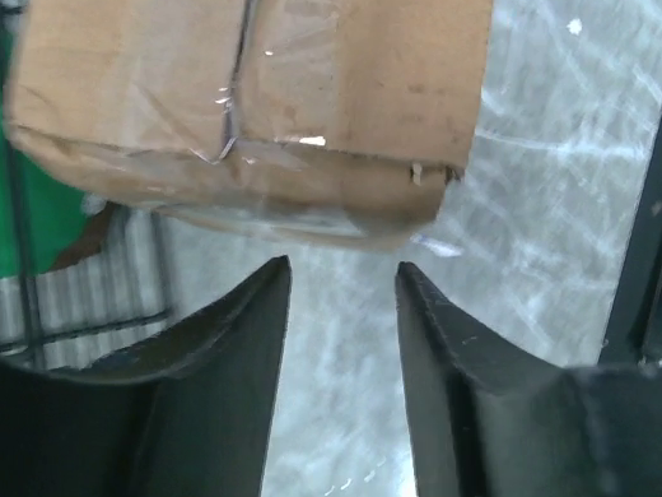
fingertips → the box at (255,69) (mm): 70
